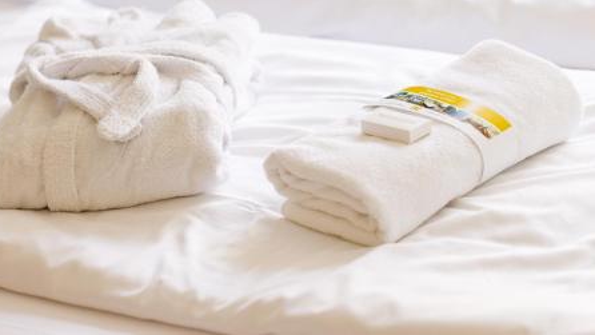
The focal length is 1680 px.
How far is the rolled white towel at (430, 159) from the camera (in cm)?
134.1
